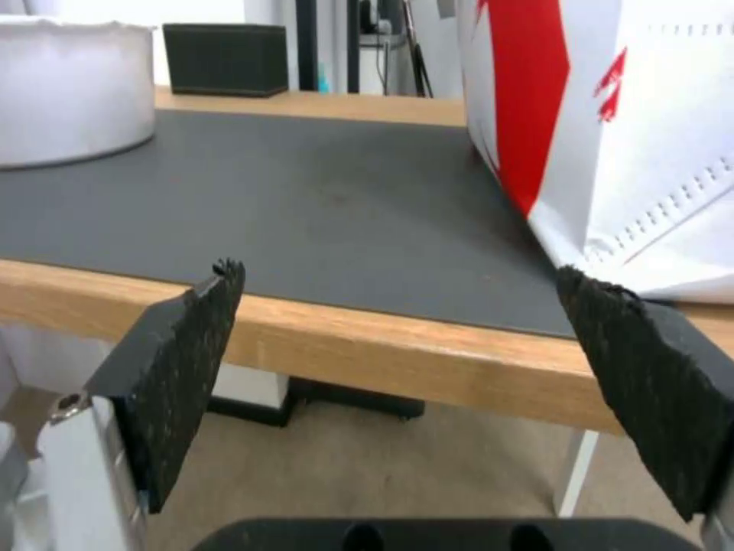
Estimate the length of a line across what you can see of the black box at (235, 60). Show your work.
Physical size ≈ 22.9 cm
Opposite edges: (167, 60), (287, 60)
Apparent size = 287 − 167 = 120 px
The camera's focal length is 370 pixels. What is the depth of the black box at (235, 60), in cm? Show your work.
Distance from the camera = focal length × physical size ÷ apparent size = 370 × 22.9 ÷ 120 = 70.6 cm
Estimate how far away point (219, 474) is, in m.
1.068
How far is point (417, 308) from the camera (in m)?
0.201
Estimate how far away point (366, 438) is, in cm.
116.0
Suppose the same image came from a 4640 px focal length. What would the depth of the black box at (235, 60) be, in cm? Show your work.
Distance from the camera = focal length × physical size ÷ apparent size = 4640 × 22.9 ÷ 120 = 885.5 cm
